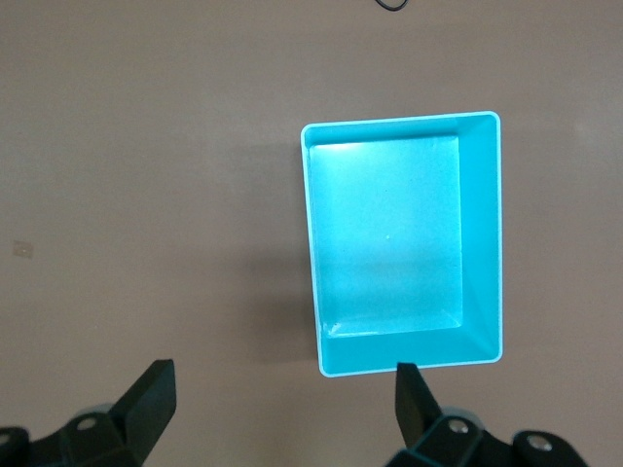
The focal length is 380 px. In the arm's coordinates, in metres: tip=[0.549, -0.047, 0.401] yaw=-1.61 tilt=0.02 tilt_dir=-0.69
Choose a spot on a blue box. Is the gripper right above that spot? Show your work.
Blue box: pixel (403, 192)
Where the gripper would land: (300, 248)
Gap right in the image ≈ 0.155 m
Gap up in the image ≈ 0.083 m
Image right, in the arm's axes = (cos(yaw), sin(yaw)) = (cos(-1.61), sin(-1.61)) = (-0.039, -0.999)
Image up, in the arm's axes = (-sin(yaw), cos(yaw)) = (0.999, -0.039)
Move = gap right · image right + gap up · image up = 0.155 · (-0.039, -0.999) + 0.083 · (0.999, -0.039) = (0.077, -0.158) m
Target = tip + move = (0.549, -0.047) + (0.077, -0.158) = (0.626, -0.205) m
Length of the move = √(0.077² + (-0.158)²) = 0.176 m
Lined up (within 0.02 m)? 0.176 ≥ 0.02, so no
